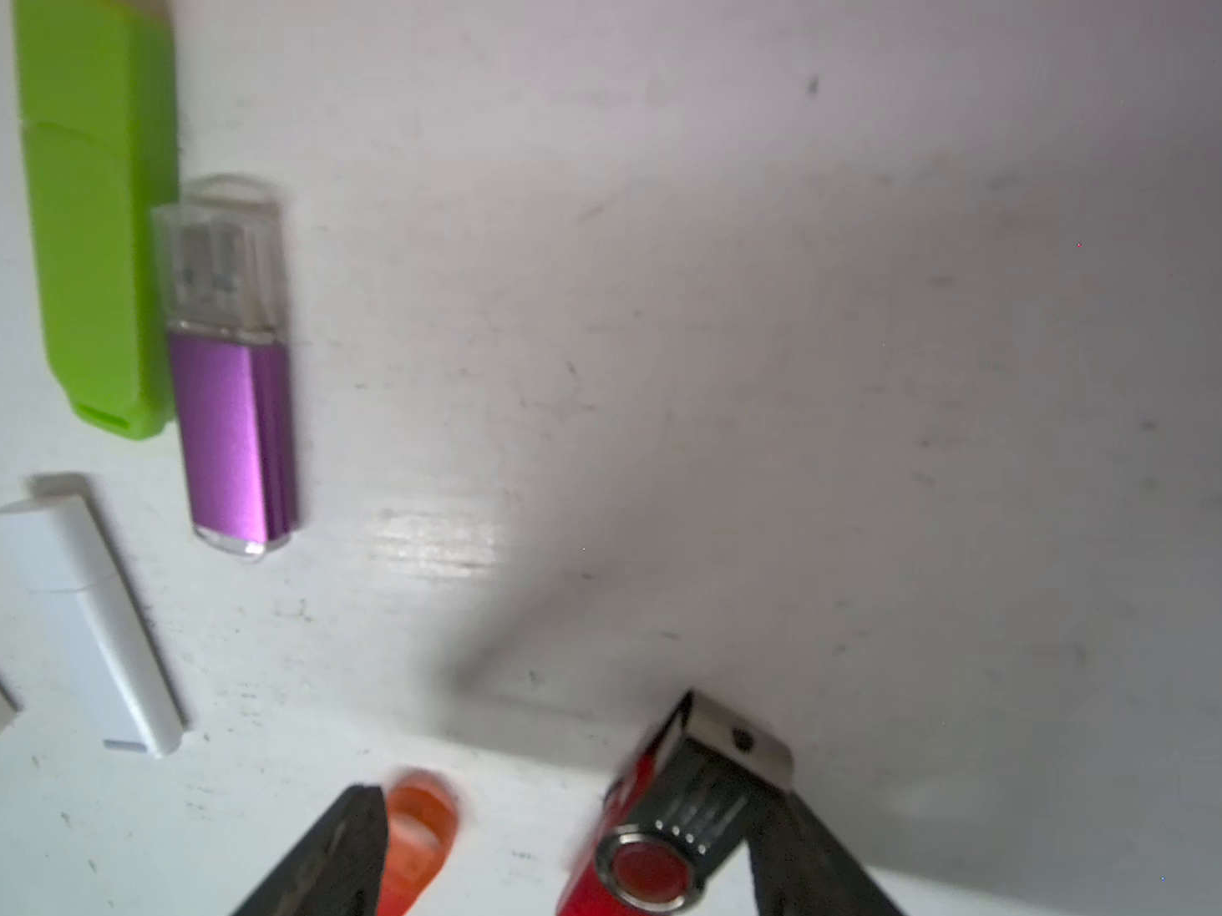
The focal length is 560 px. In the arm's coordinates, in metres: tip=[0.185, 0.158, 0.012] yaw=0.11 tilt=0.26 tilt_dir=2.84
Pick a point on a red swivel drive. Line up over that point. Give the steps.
Red swivel drive: at (651, 851)
Going straight down, the gripper lands at: (564, 779)
Error right in the image ~ 0.017 m
Error up in the image ~ 0.002 m
Image right, in the arm's axes = (cos(yaw), sin(yaw)) = (cos(0.11), sin(0.11)) = (0.994, 0.110)
Image up, in the arm's axes = (-sin(yaw), cos(yaw)) = (-0.110, 0.994)
Move = error right * image right + error up * image up = 0.017 * (0.994, 0.110) + 0.002 * (-0.110, 0.994) = (0.017, 0.004) m
Target = tip + move = (0.185, 0.158) + (0.017, 0.004) = (0.202, 0.162) m
Distance to move = sqrt(0.017**2 + 0.004**2) = 0.017 m
Lined up to begin with (within 0.02 m)? 0.017 < 0.02, so yes
